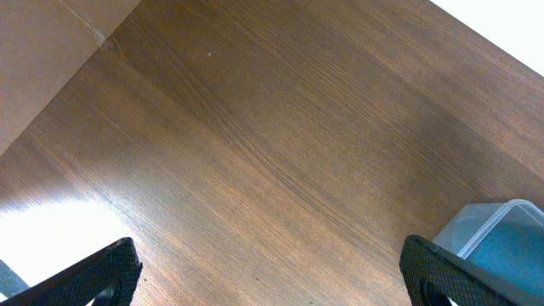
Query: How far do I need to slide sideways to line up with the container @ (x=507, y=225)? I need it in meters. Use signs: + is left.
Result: -0.319
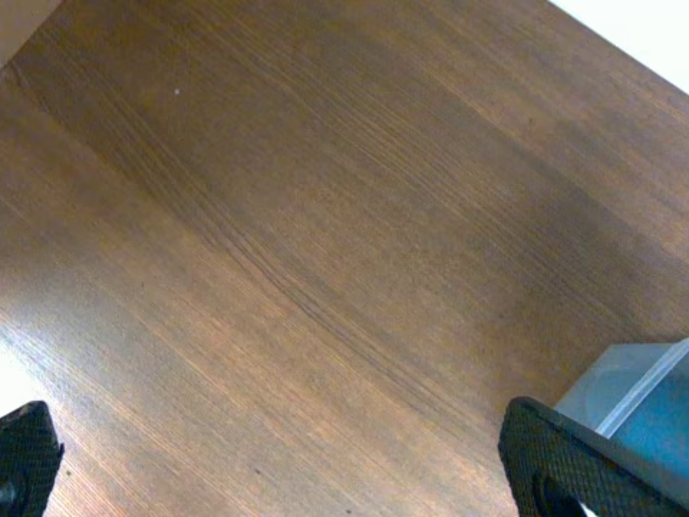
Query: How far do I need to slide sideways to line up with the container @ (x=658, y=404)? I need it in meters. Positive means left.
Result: -0.320
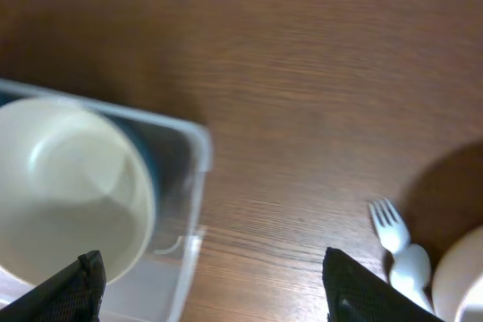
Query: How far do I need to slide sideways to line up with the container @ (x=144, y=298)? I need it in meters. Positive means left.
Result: 0.076
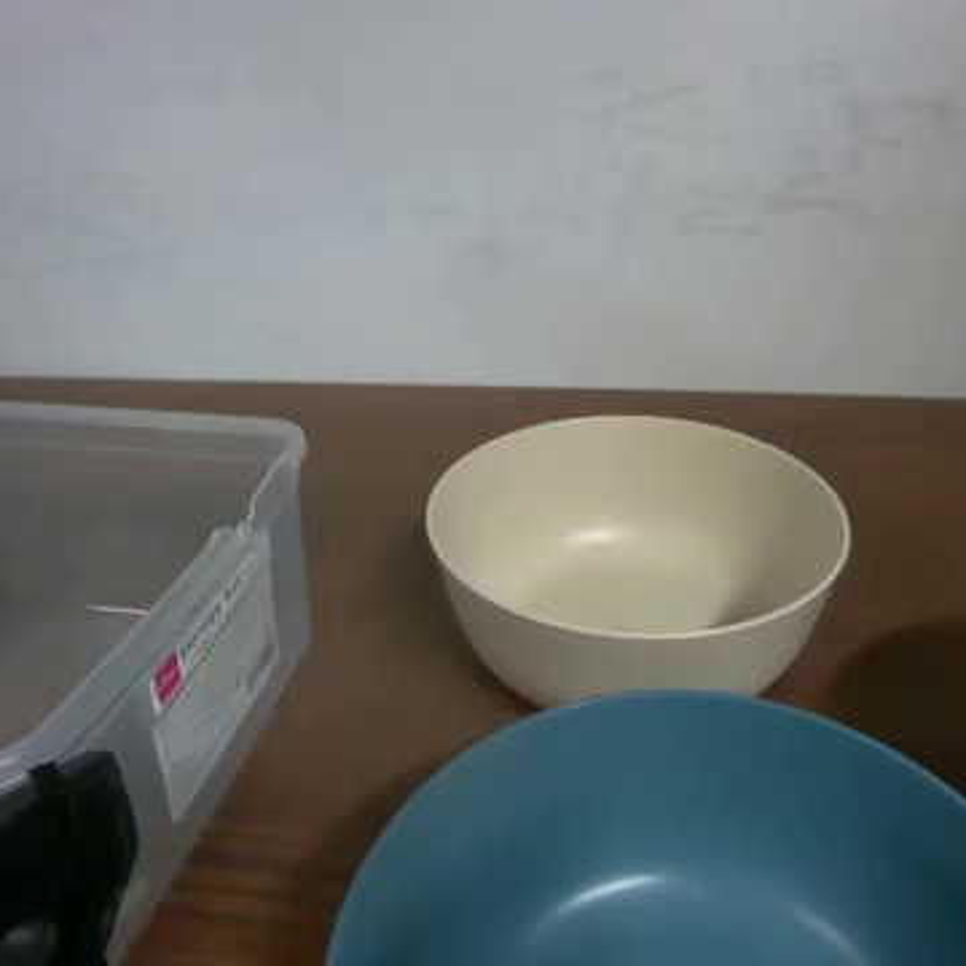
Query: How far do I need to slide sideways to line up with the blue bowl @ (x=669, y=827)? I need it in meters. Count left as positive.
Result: -0.035
